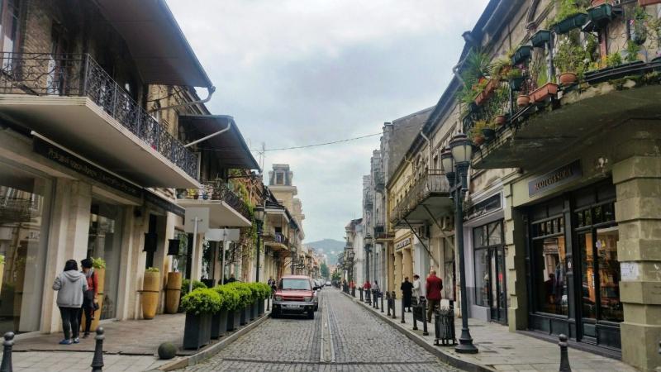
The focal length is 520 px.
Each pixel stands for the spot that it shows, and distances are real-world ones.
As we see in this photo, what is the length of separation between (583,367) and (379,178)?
130 feet

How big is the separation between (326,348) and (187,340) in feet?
11.1

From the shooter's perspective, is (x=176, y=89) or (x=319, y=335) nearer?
(x=319, y=335)

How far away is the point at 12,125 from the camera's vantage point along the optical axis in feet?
30.9

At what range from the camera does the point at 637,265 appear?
8805 mm

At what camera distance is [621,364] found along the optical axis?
8.98 metres

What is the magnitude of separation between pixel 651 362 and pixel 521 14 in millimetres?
9332

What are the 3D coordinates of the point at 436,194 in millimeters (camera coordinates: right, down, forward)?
(3864, 316, 18953)

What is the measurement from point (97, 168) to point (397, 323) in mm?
10559

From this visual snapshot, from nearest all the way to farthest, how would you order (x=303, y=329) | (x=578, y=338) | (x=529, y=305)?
(x=578, y=338) → (x=529, y=305) → (x=303, y=329)

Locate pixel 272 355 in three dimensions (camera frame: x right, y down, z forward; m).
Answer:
(-1.20, 3.50, 10.74)

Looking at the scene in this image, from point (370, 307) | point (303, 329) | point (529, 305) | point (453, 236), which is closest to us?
point (529, 305)

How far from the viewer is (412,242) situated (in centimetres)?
3097

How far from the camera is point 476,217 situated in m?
18.2

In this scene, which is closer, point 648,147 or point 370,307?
point 648,147

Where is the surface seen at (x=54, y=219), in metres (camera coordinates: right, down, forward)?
(-6.24, 0.76, 11.77)

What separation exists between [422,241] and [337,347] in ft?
47.6

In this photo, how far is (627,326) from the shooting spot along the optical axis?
8883 millimetres

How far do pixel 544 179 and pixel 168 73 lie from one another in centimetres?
1082

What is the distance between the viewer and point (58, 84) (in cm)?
1086

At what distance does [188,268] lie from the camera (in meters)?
22.4

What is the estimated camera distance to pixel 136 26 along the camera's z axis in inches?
497
